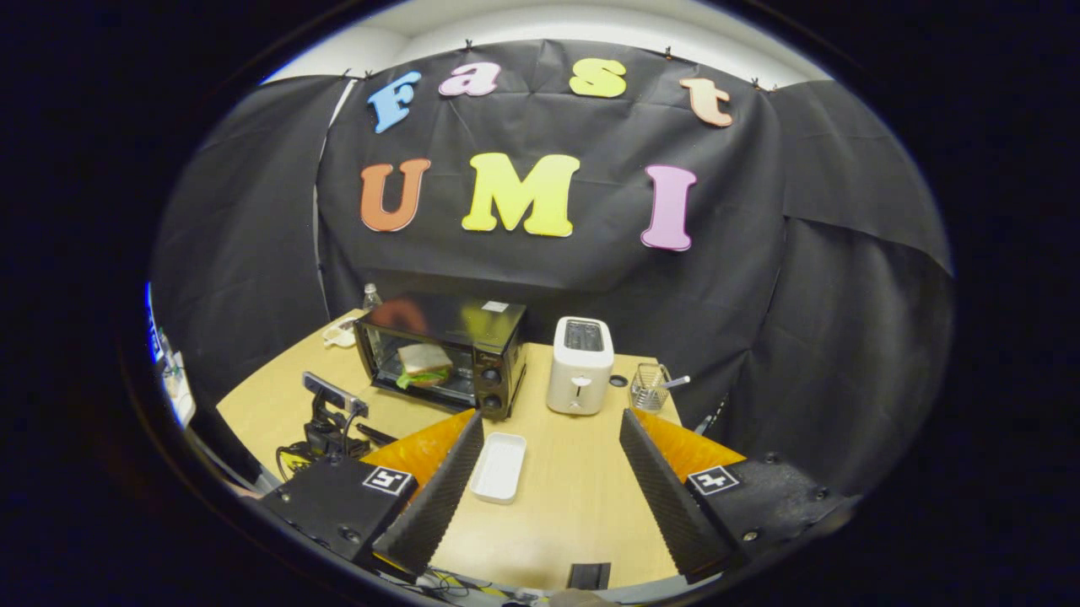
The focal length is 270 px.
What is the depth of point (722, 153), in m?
0.568
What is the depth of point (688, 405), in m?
0.876
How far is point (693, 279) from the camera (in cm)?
73.2
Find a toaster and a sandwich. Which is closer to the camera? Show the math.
Toaster: at (583, 359), depth: about 48.7 cm
Sandwich: at (425, 361), depth: about 54.0 cm
Depths: 48.7 < 54.0
Closer to the camera: toaster
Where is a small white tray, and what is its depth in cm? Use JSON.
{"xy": [493, 486], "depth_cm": 33.1}
